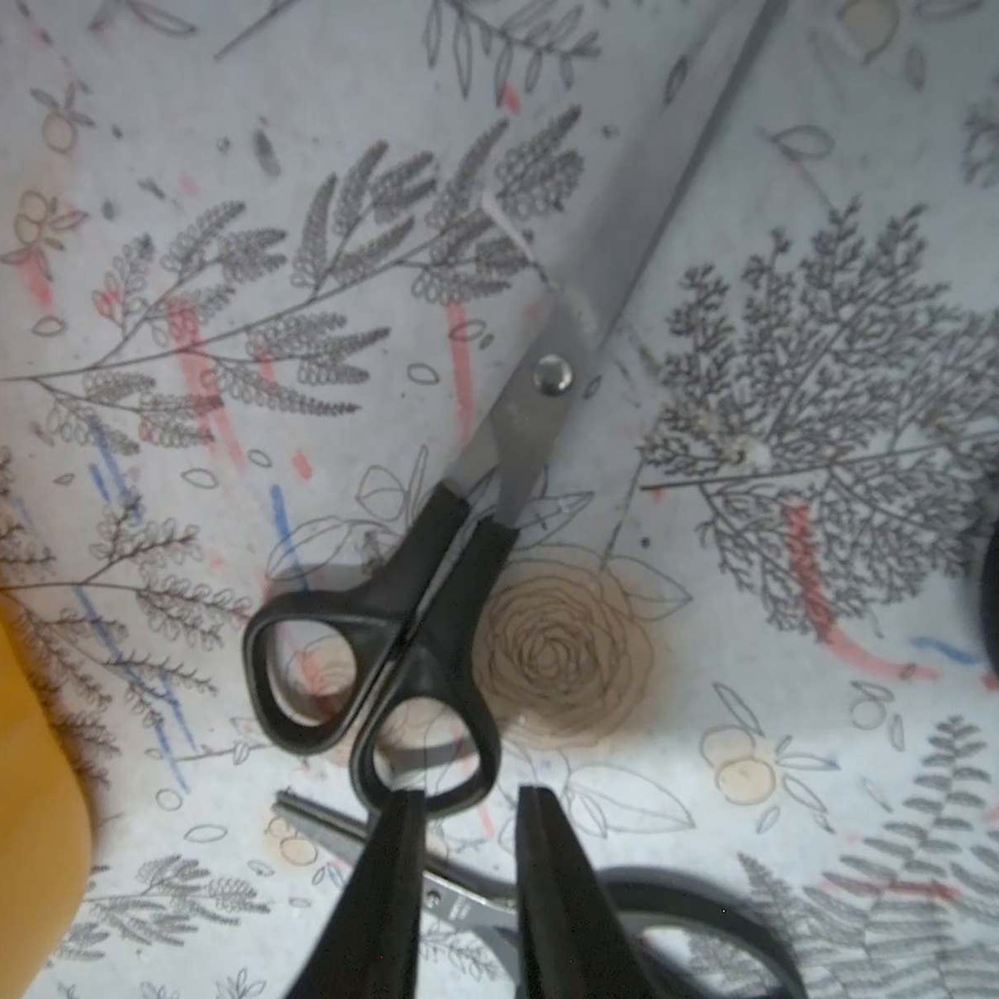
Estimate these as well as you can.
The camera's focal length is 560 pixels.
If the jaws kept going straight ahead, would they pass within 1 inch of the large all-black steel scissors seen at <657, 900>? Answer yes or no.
No.
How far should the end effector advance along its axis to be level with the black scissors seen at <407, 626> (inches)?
0.9
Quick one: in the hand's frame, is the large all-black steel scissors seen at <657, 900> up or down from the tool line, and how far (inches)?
1.3 down
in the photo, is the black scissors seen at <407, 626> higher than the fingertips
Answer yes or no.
Yes.
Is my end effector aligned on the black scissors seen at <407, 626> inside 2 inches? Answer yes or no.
Yes.
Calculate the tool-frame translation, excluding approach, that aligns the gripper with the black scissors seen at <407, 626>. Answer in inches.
0.5 left, 0.8 up
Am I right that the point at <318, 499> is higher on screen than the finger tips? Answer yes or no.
Yes.
